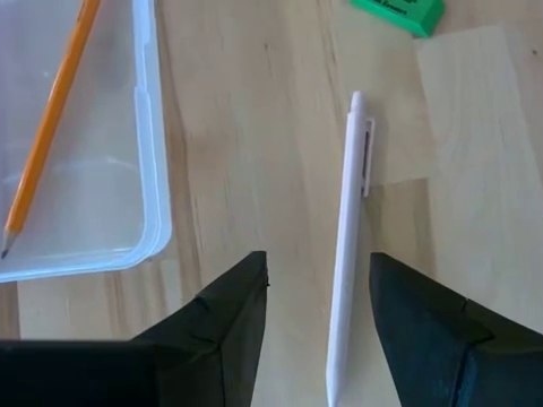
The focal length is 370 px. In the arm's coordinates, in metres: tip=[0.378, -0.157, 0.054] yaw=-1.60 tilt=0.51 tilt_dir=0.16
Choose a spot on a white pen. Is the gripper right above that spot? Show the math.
White pen: pixel (360, 124)
Going straight down, the gripper lands at: (327, 268)
Error right in the picture ≈ 0.016 m
Error up in the picture ≈ 0.063 m
Picture right, in the arm's axes = (cos(yaw), sin(yaw)) = (cos(-1.60), sin(-1.60)) = (-0.029, -1.000)
Picture up, in the arm's axes = (-sin(yaw), cos(yaw)) = (1.000, -0.029)
Move = error right · picture right + error up · picture up = 0.016 · (-0.029, -1.000) + 0.063 · (1.000, -0.029) = (0.063, -0.018) m
Goal = tip + move = (0.378, -0.157) + (0.063, -0.018) = (0.441, -0.175) m
Length of the move = √(0.063² + (-0.018)²) = 0.066 m
Lined up (within 0.02 m)? 0.066 ≥ 0.02, so no
